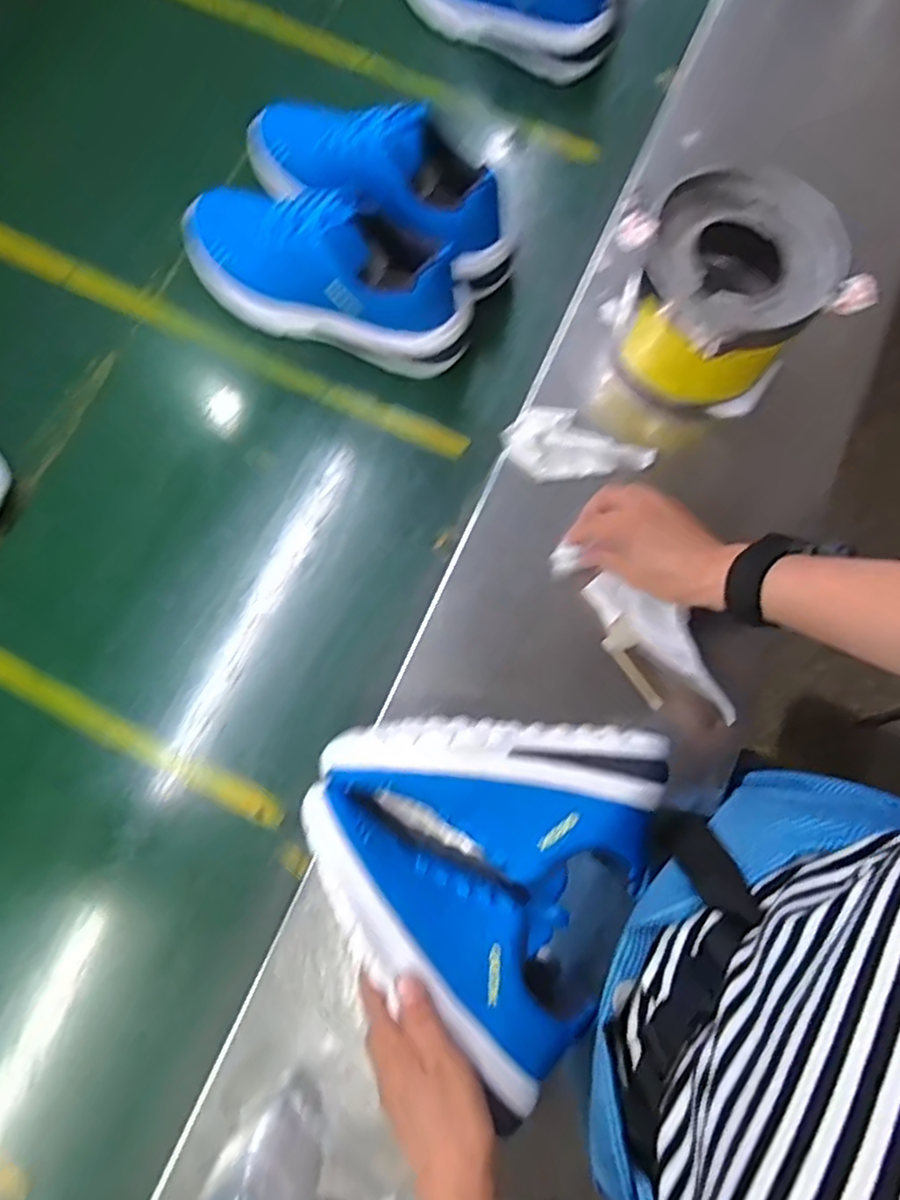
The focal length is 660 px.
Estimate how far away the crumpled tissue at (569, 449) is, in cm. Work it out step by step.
Edge pixels: (509, 460), (653, 449)
Actual size across the view ≈ 12.3 cm
Apparent size = √((653 - 509)² + (460 - 449)²) = 144 px
Depth = focal length × actual size / apparent size = 660 × 12.3 / 144 = 56.4 cm
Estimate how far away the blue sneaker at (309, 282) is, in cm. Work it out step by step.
Edge pixels: (180, 226), (473, 318)
Actual size across the view ≈ 26.4 cm
Apparent size = √((473 - 180)² + (318 - 226)²) = 307 px
Depth = focal length × actual size / apparent size = 660 × 26.4 / 307 = 56.8 cm
